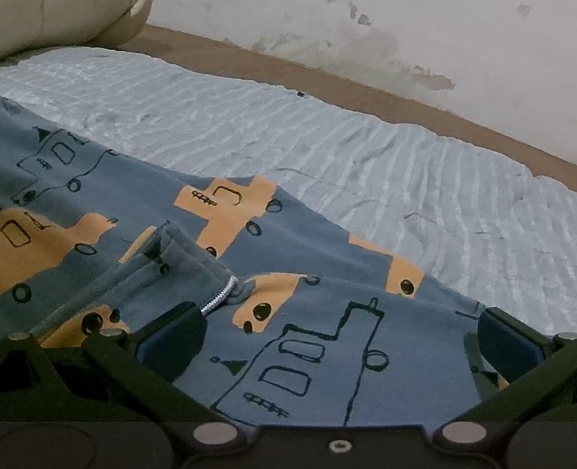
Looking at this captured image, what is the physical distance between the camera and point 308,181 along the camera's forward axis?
0.33m

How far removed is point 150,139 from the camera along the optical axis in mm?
327

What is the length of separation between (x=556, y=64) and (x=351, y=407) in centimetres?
135.6

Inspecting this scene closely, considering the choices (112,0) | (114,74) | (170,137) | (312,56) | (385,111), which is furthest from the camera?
(312,56)

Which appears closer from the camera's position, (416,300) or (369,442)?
(369,442)

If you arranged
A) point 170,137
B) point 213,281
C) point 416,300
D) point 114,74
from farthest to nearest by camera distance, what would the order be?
point 114,74, point 170,137, point 416,300, point 213,281

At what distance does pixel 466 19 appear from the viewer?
3.615 ft

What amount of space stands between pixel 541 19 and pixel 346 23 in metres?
0.63

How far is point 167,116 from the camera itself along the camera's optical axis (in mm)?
389

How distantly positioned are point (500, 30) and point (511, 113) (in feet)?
0.89

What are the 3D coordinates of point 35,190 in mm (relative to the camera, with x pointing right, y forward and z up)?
(-133, 192, 20)

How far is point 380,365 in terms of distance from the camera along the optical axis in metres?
0.14

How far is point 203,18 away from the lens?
4.570 ft

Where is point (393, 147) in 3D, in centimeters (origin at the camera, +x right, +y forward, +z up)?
(11.3, 44.4, 9.4)

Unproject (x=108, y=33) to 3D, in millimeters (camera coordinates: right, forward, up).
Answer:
(-393, 765, 411)

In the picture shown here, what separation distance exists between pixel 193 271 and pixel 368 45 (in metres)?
1.28

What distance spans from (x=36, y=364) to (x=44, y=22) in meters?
0.64

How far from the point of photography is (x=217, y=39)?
55.41 inches

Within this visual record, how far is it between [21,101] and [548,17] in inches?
53.38

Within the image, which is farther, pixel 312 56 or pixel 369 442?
pixel 312 56

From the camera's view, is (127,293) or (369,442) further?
(127,293)

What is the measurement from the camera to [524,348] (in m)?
0.10

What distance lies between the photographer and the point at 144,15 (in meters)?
0.81
